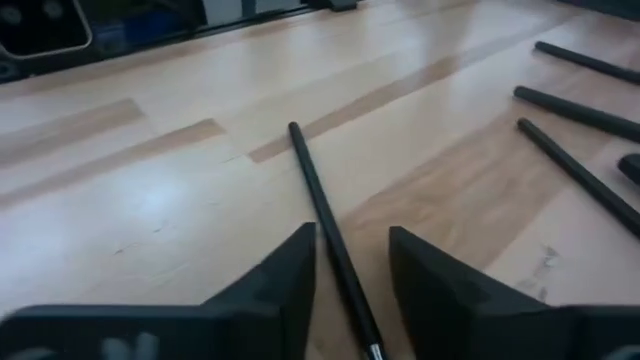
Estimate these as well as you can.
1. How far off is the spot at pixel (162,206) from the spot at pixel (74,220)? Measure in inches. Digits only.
1.2
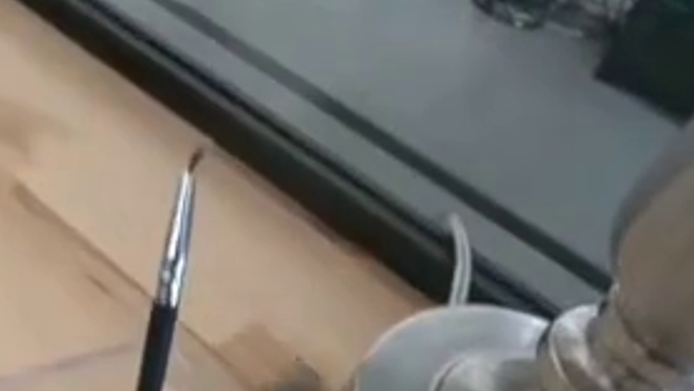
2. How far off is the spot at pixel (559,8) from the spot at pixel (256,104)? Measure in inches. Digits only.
110.1
